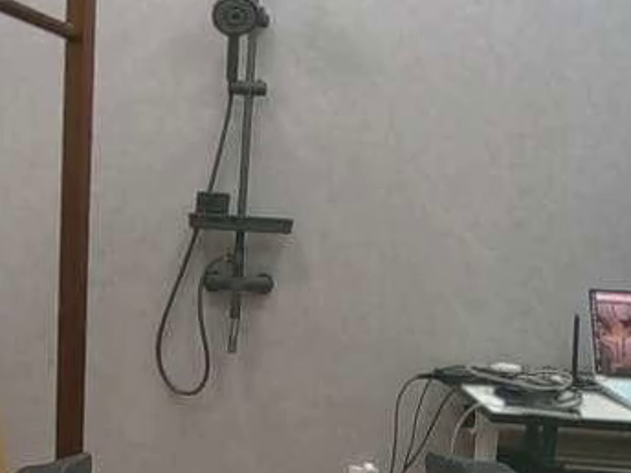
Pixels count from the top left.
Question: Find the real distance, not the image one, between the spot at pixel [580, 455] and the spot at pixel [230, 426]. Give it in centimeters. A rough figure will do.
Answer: The estimated distance from the spot at pixel [230, 426] to the spot at pixel [580, 455] is 92 cm.

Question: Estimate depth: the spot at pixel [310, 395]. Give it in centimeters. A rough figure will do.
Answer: Along the camera's viewing axis, the spot at pixel [310, 395] is 206 cm out.

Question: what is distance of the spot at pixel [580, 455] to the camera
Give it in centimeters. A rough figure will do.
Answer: The spot at pixel [580, 455] lies at roughly 161 cm from the camera.

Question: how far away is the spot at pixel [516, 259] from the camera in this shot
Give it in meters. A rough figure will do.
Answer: The spot at pixel [516, 259] is at a depth of 2.10 m.

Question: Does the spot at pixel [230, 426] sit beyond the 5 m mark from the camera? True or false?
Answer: False

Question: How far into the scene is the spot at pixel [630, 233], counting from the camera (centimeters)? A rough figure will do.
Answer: Looking through the camera, the spot at pixel [630, 233] is about 212 cm away.

